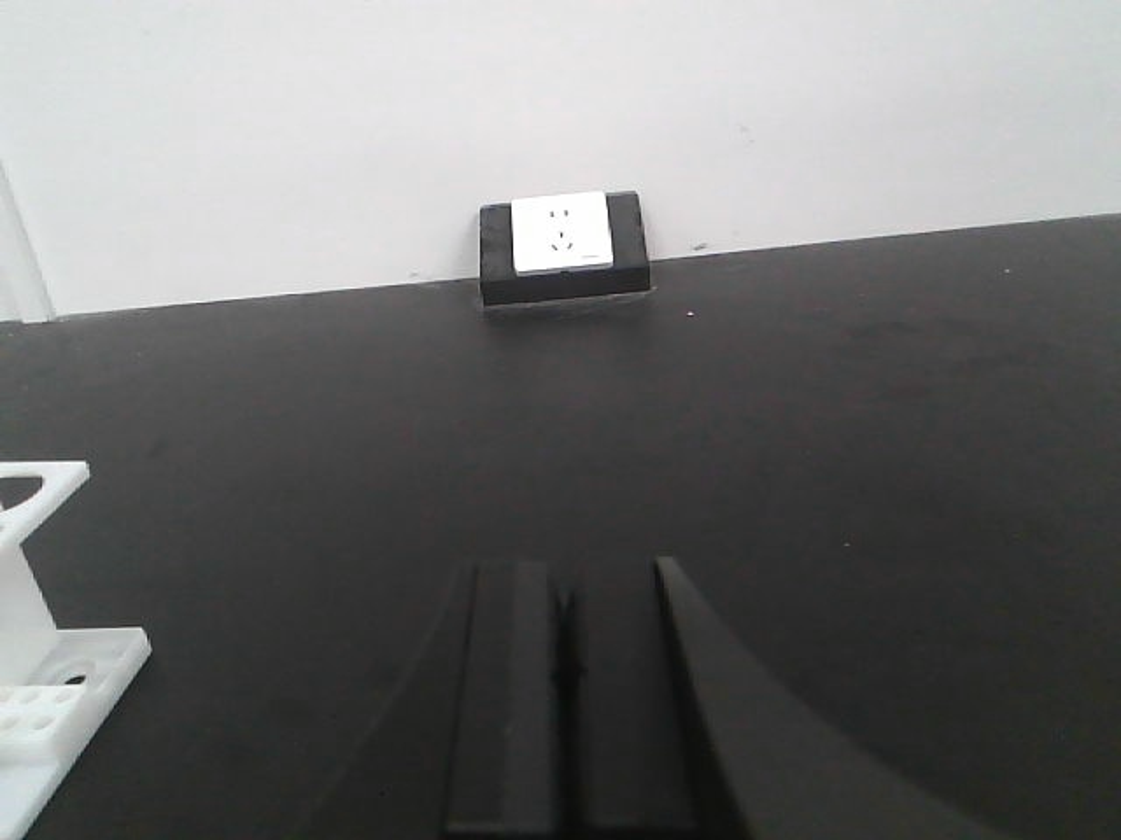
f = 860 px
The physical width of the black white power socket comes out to 5.6 inches.
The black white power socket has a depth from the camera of 29.5 inches.
